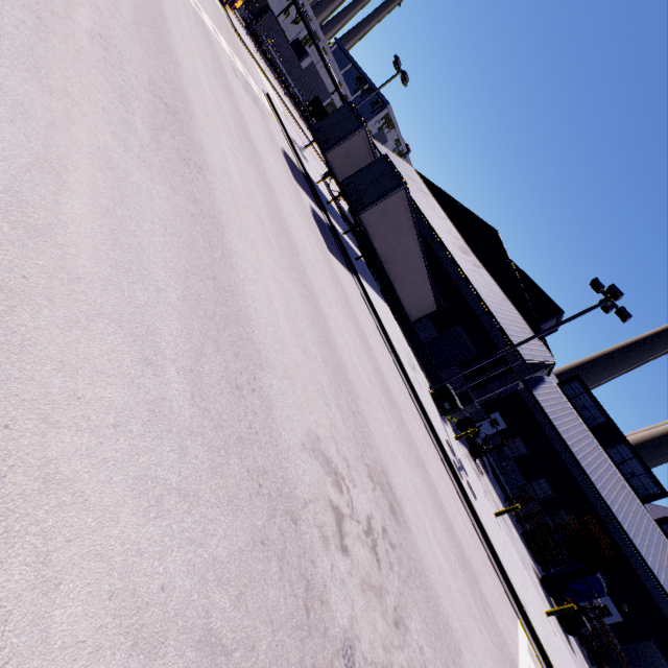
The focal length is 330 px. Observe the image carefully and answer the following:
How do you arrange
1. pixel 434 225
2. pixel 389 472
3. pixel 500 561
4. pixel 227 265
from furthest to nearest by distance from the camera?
pixel 434 225, pixel 500 561, pixel 389 472, pixel 227 265

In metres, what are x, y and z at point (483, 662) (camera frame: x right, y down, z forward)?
(2.98, 6.54, 6.66)

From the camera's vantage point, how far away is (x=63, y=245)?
316cm

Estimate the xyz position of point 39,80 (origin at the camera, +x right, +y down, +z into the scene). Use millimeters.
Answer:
(-3593, -3085, 4070)

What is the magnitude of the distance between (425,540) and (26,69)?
33.1 ft

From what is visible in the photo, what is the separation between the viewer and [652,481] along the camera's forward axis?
26.9 m

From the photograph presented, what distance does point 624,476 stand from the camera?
27.7 meters

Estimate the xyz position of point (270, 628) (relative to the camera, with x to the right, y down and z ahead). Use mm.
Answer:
(-565, 2636, 2986)

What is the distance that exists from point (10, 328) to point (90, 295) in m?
0.79

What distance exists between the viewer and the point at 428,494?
30.4ft

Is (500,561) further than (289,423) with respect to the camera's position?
Yes

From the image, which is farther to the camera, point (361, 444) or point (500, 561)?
point (500, 561)

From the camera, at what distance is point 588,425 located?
29.7m

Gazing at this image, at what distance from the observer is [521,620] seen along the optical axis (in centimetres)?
1073

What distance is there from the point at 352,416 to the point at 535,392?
2309cm

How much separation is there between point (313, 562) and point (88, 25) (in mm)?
9413

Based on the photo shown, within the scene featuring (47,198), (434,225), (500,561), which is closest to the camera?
(47,198)

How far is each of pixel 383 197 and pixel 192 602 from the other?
16.9 meters

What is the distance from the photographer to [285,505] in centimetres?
398

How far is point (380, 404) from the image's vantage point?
383 inches

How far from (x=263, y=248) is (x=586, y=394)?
34.3 m

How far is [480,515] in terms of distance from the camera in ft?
42.2

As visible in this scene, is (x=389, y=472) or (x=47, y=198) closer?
(x=47, y=198)
